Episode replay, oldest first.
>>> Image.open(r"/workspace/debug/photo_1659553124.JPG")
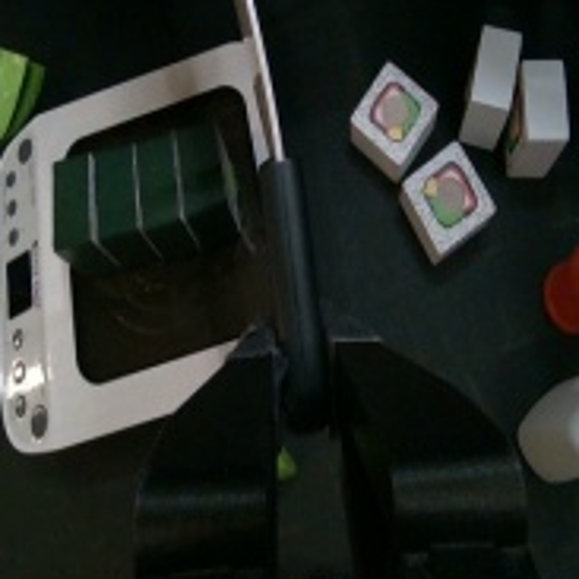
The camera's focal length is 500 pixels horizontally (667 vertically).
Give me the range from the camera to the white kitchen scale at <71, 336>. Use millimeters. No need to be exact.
274
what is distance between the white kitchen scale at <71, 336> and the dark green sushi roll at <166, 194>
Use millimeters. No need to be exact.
83
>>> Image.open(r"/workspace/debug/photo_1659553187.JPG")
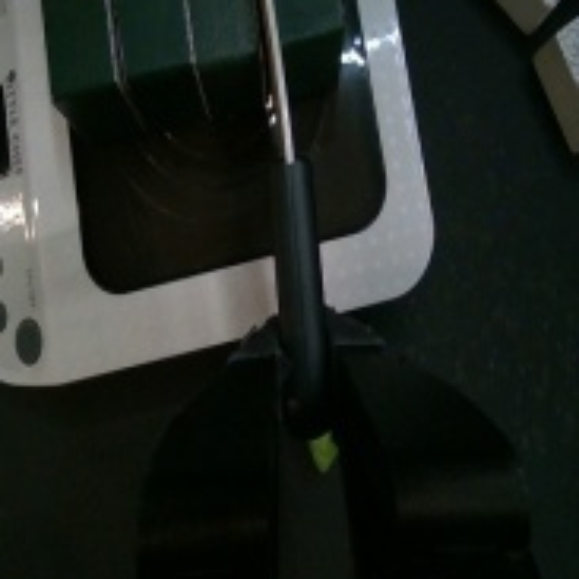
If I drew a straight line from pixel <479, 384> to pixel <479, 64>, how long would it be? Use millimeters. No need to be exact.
108
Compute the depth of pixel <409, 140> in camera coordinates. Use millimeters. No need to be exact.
194
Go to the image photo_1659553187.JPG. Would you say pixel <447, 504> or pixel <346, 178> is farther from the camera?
pixel <346, 178>
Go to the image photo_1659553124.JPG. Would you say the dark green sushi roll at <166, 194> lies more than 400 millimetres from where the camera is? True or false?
false
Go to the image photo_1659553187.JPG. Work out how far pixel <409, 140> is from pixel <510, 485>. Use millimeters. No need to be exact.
137
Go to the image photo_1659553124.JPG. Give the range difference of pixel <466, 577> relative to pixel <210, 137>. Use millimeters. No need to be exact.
-185
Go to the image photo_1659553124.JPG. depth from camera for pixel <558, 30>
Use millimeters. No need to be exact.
318
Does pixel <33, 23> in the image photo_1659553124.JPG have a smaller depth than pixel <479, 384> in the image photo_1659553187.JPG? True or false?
false
